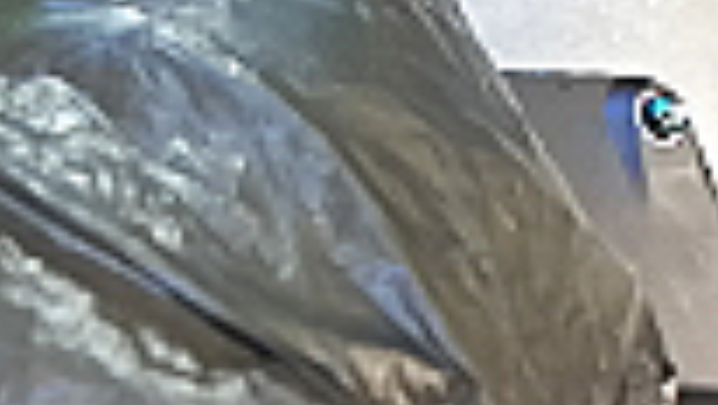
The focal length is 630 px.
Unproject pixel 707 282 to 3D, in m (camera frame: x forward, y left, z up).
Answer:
(0.575, -0.302, -0.071)

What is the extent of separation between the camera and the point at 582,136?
58.9 centimetres

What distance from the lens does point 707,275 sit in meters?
0.58

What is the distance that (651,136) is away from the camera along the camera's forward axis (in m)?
0.60

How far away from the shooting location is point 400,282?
0.440 ft

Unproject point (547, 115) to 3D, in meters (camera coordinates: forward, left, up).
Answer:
(0.588, -0.167, 0.077)

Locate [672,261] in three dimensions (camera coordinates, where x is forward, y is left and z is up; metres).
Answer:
(0.569, -0.270, -0.052)

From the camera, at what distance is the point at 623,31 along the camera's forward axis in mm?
1064

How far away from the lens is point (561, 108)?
59.5cm

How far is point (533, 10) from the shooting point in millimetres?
1058

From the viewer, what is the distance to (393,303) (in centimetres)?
13.2

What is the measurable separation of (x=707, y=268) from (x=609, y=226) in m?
0.10

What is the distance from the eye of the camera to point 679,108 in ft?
2.02
